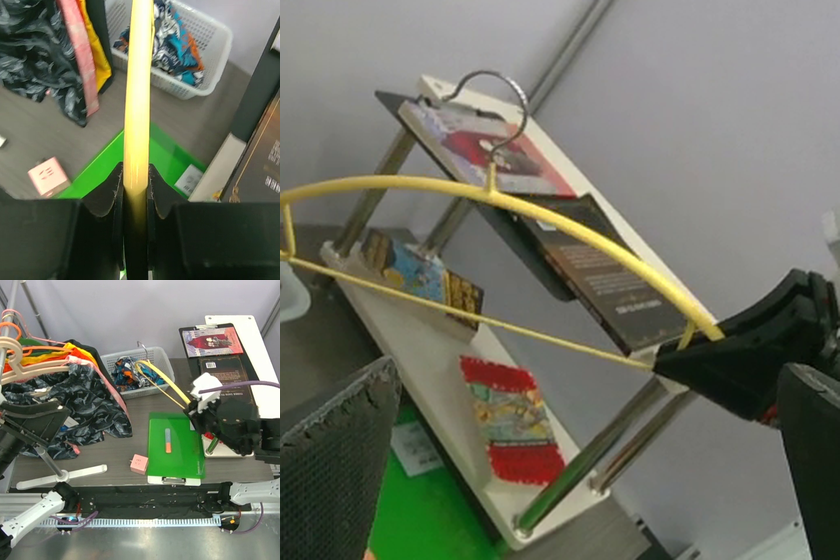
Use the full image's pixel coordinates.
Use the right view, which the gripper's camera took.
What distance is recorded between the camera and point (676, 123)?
0.996 meters

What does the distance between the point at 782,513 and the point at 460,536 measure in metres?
0.467

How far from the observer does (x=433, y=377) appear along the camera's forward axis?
33.26 inches

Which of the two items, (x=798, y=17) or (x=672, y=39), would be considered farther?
(x=672, y=39)

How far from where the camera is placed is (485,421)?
2.629ft

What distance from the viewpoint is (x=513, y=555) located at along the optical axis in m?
0.785

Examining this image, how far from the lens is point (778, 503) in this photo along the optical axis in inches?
35.72

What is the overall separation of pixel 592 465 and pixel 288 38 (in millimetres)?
623

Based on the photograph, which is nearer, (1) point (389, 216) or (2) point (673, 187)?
(2) point (673, 187)

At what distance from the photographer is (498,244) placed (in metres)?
1.177

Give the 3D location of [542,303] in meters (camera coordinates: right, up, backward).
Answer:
(-0.030, -0.044, -1.133)

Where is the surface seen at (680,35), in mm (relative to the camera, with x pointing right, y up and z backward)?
(188, 382, -985)

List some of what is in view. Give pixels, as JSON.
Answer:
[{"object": "hanger", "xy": [478, 185]}]

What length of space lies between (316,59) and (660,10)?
1.695 ft

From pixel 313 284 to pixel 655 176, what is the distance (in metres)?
0.543

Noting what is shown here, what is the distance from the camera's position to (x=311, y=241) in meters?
1.018

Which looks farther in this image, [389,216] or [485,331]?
[389,216]

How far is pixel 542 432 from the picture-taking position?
86.0 centimetres
